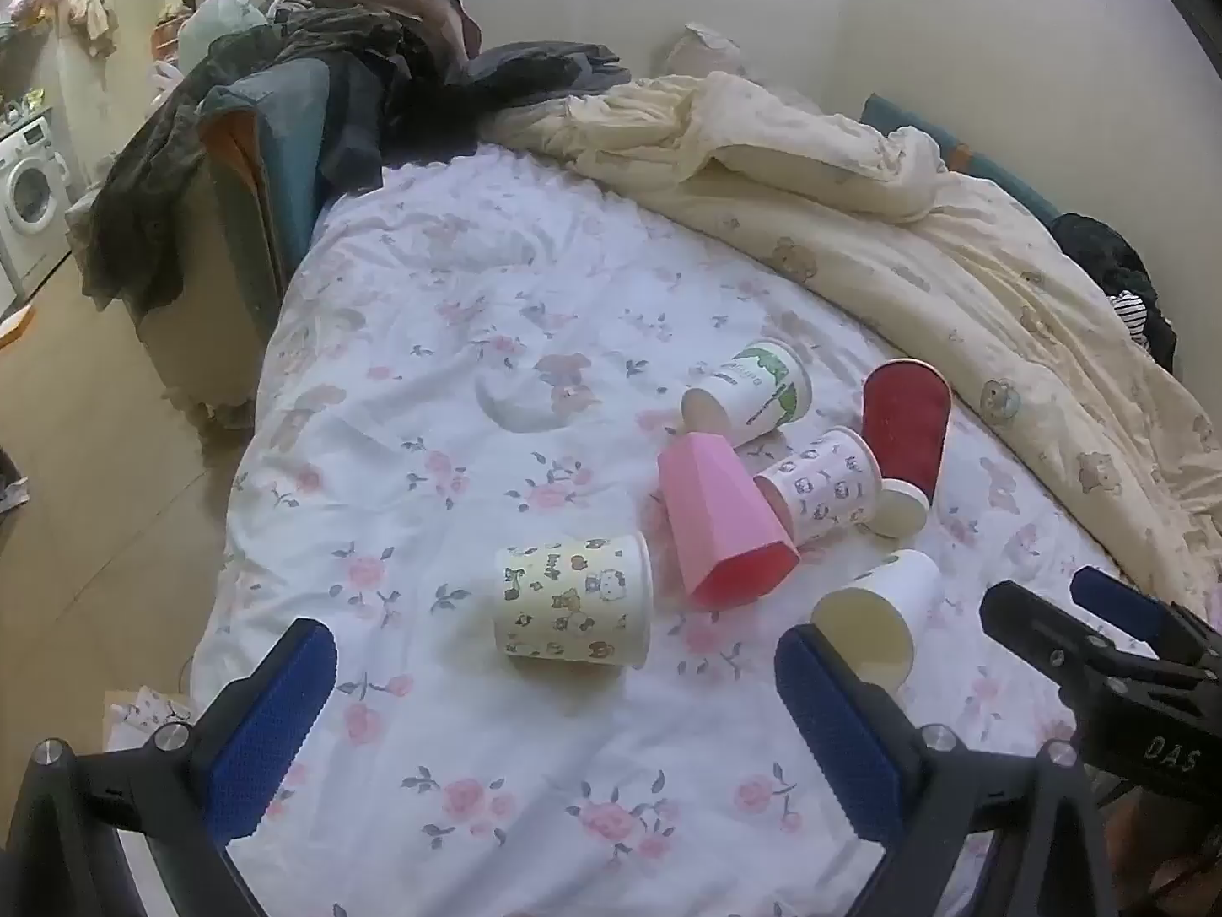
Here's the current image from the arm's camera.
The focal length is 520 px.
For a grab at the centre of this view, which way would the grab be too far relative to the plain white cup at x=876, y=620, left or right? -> left
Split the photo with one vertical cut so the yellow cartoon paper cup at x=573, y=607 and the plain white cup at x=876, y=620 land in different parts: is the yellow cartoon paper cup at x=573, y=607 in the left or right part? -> left
